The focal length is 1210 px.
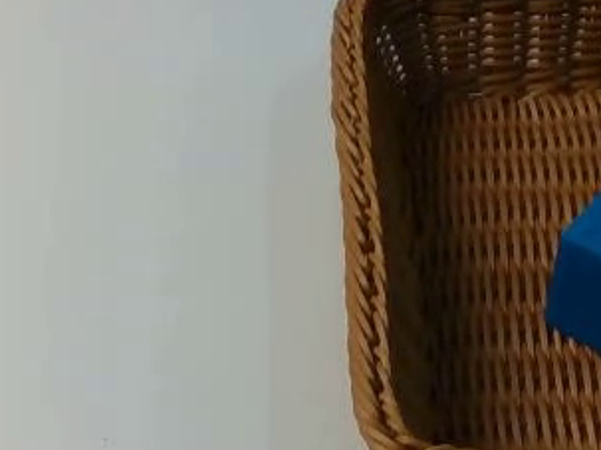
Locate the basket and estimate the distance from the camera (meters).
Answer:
(371,232), 0.488 meters

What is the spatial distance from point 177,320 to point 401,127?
15.7cm

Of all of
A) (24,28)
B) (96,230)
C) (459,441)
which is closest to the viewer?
(459,441)

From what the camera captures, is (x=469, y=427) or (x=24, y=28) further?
(x=24, y=28)

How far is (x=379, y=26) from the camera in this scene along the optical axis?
2.011 ft

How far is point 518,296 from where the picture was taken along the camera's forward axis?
0.537m

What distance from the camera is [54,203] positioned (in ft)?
2.003

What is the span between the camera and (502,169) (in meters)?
0.598

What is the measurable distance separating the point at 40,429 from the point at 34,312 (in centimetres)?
7.0

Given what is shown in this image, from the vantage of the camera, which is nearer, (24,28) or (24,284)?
(24,284)

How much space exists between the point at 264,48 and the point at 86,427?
10.85 inches

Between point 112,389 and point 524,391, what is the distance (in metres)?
0.174

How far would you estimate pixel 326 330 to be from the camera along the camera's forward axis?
54.0cm

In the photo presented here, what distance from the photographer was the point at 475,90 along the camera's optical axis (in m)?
0.638

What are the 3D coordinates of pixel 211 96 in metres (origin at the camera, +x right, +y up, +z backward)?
(-0.049, 0.070, -0.668)

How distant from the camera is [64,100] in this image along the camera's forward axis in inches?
26.45

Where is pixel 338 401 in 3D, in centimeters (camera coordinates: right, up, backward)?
(1.6, -7.4, -51.0)

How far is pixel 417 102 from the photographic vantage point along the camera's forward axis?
636 mm
